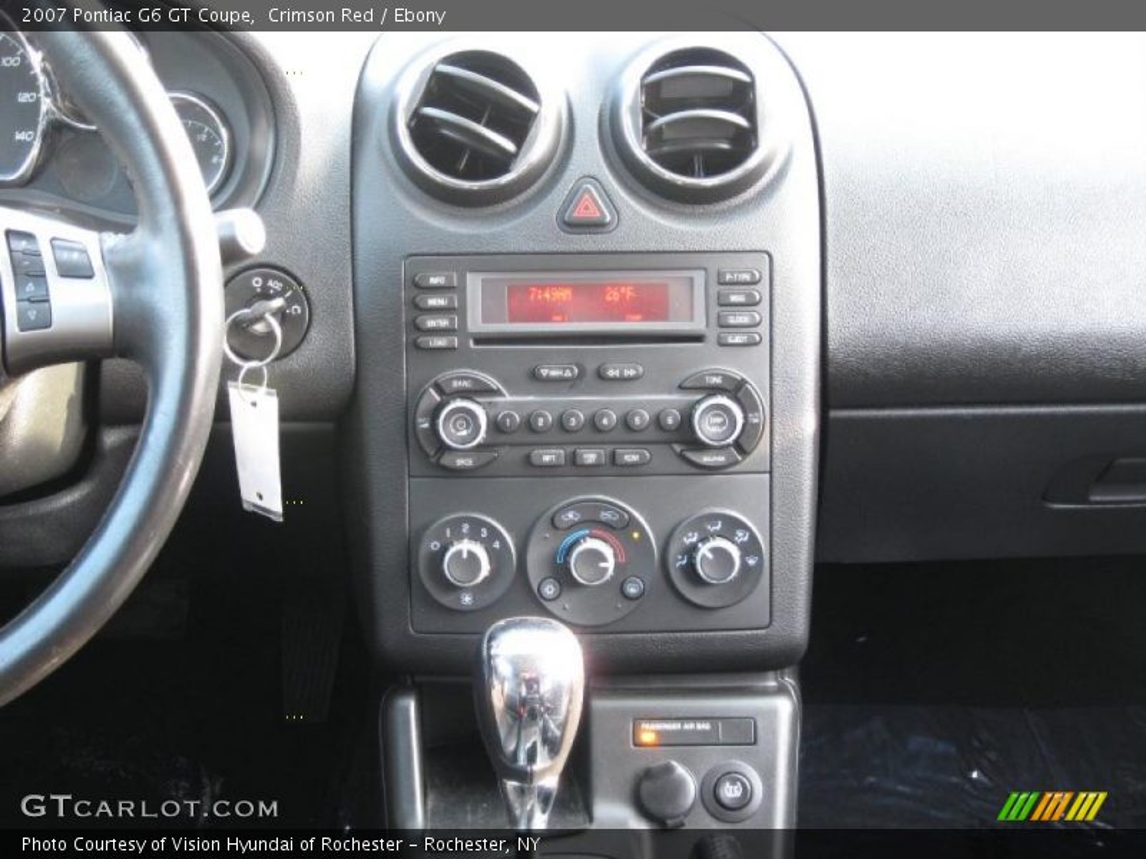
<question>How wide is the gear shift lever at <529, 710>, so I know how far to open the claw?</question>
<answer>about 2.0 in</answer>
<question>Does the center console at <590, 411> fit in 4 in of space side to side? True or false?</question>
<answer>false</answer>
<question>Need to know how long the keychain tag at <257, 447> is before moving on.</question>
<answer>about 2.7 in</answer>
